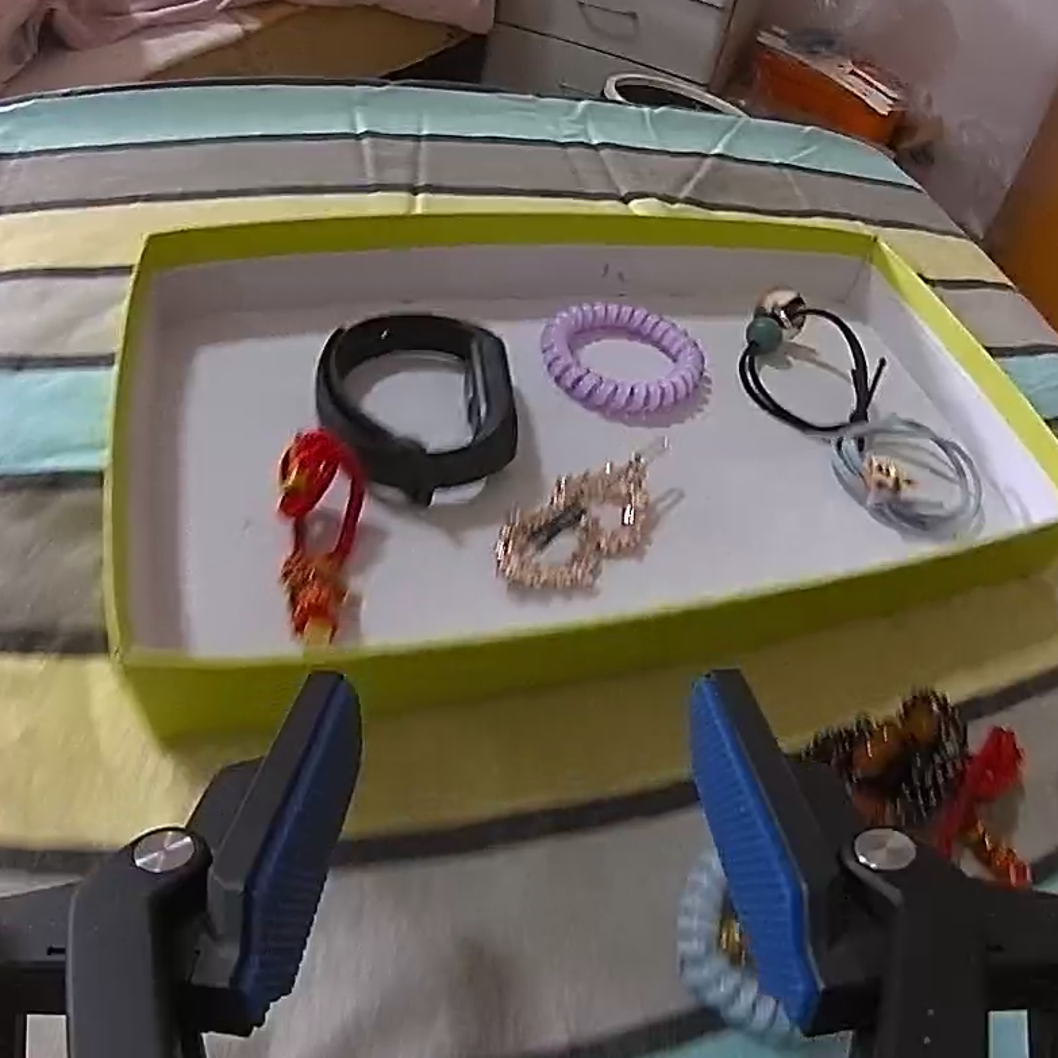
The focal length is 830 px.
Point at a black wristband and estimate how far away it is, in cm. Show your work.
Location: (401, 464)
Endpoints: (318, 419), (513, 398)
Span in pixels = sqrt((513 - 318)^2 + (419 - 398)^2) = 196 px
Physical span ≈ 5.1 cm
Depth = focal length * physical span / span in pixels = 830 * 5.1 / 196 = 21.6 cm
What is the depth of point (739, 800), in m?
0.092
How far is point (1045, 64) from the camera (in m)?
1.269
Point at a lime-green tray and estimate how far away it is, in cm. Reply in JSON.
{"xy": [184, 689], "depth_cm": 14.3}
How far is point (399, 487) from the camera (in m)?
0.207
